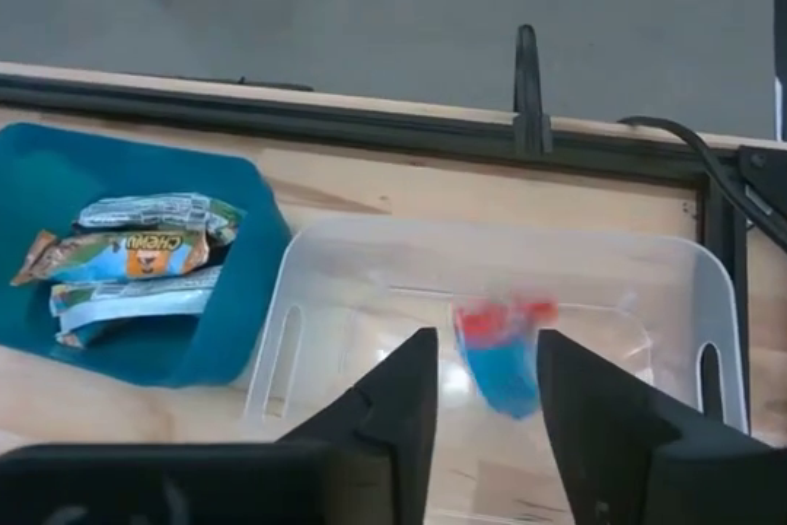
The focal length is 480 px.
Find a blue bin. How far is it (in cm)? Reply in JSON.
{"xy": [48, 168], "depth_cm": 32.6}
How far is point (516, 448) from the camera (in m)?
0.254
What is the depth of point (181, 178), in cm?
30.2
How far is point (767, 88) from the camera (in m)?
1.202
